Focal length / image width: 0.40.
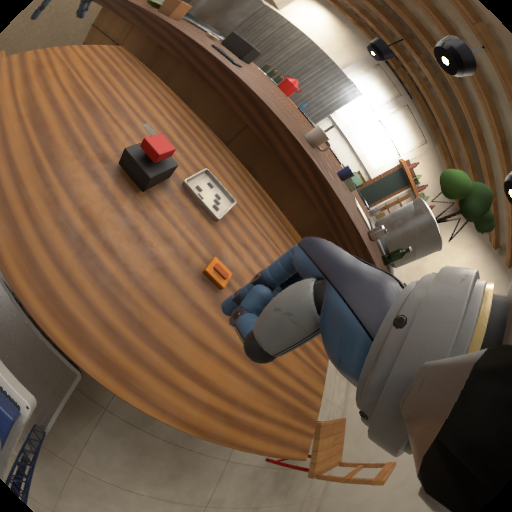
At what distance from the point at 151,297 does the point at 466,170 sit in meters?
4.469

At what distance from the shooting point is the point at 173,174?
47.3cm

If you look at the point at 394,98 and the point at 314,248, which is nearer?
the point at 314,248

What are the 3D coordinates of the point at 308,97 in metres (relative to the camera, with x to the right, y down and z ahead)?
(0.940, -2.839, 2.807)

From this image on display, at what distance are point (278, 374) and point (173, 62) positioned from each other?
1.306m

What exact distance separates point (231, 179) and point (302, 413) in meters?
0.779

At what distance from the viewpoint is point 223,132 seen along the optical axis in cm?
78.4

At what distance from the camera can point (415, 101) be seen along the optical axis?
2.110 m

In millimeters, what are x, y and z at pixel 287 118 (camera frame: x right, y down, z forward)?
(138, -602, 748)

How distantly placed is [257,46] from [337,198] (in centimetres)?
401.0

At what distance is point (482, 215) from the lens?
809 millimetres

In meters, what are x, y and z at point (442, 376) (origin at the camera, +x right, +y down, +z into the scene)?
(0.021, 0.014, 0.013)

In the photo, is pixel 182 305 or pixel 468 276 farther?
pixel 182 305

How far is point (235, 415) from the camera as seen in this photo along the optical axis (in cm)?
33.5

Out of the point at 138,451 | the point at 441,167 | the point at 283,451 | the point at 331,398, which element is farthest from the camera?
the point at 441,167

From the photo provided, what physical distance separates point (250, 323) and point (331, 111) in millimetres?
4020

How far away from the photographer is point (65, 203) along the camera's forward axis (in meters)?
0.247

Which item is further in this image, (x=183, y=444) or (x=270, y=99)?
(x=183, y=444)

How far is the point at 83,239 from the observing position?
263mm

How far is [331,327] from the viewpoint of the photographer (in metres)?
0.065

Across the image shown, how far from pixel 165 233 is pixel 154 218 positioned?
0.135 feet

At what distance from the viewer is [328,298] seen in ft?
0.230

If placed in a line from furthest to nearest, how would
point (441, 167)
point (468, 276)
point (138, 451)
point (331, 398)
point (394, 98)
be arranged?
point (441, 167) → point (394, 98) → point (331, 398) → point (138, 451) → point (468, 276)
